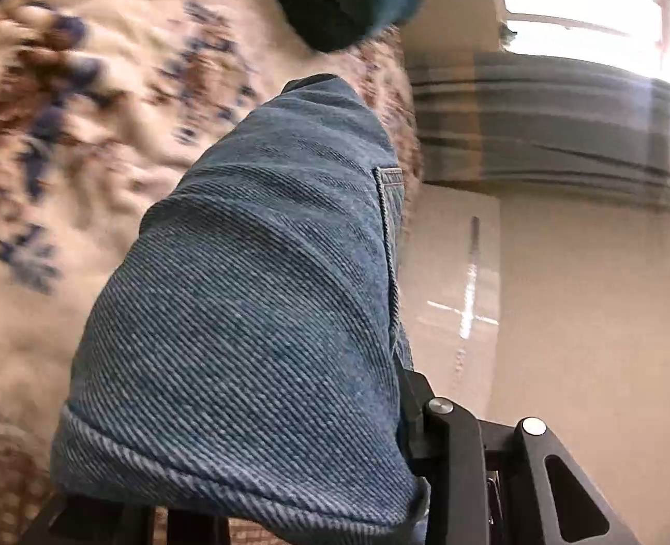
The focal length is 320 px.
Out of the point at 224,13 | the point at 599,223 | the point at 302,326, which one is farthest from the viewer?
the point at 599,223

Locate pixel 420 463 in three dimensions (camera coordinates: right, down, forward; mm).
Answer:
(22, 48, 68)

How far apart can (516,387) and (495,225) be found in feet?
2.733

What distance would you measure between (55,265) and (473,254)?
1521 millimetres

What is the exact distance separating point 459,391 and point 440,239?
2.411 feet

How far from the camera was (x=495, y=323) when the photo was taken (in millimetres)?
1210

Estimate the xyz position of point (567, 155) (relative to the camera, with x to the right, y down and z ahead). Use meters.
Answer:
(1.232, -0.598, 1.265)

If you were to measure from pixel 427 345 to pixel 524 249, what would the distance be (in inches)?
28.12

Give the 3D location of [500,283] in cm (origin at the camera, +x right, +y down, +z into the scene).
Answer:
(74.9, 5.4, 131.4)

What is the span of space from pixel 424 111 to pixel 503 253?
31.73 inches

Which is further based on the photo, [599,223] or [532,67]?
[599,223]

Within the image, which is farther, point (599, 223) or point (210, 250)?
point (599, 223)

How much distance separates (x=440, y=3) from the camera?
0.977m

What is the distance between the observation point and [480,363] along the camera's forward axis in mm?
1129

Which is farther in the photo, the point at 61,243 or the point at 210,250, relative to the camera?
the point at 61,243

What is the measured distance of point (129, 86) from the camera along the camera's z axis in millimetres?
234

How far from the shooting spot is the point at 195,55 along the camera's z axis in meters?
0.300

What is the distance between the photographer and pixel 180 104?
11.83 inches

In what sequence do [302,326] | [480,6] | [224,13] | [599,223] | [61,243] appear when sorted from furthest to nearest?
[599,223]
[480,6]
[224,13]
[61,243]
[302,326]

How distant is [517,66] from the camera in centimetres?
104.8

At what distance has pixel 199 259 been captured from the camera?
0.216 ft

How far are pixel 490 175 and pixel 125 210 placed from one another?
1751 mm

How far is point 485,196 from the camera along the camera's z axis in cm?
161.3
